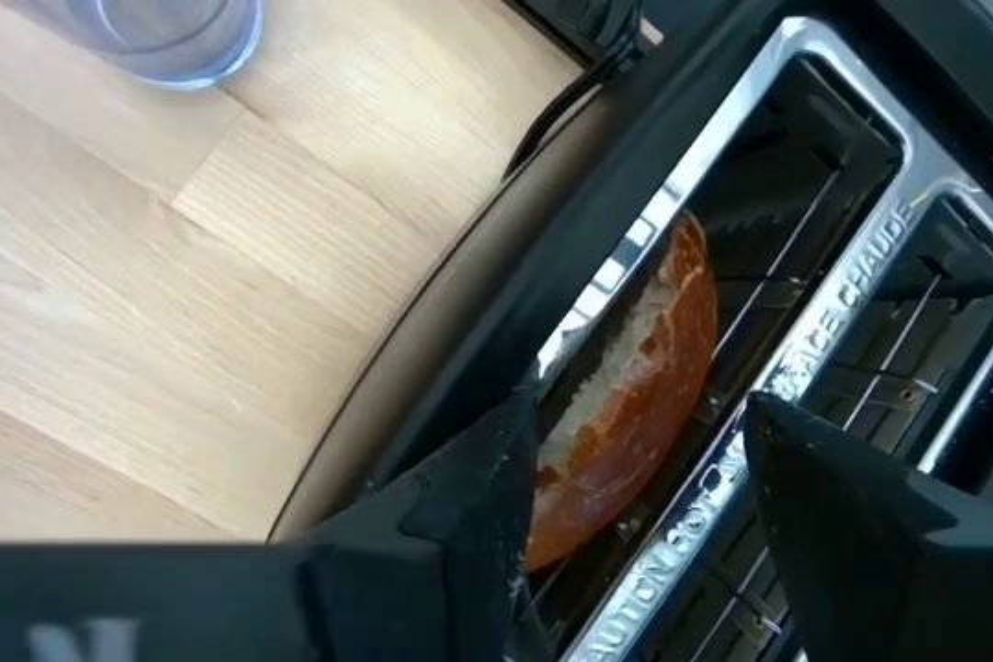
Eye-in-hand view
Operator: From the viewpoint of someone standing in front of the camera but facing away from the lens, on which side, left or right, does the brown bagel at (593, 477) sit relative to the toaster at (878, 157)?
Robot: left
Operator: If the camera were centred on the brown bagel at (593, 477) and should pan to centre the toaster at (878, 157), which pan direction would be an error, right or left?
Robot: left
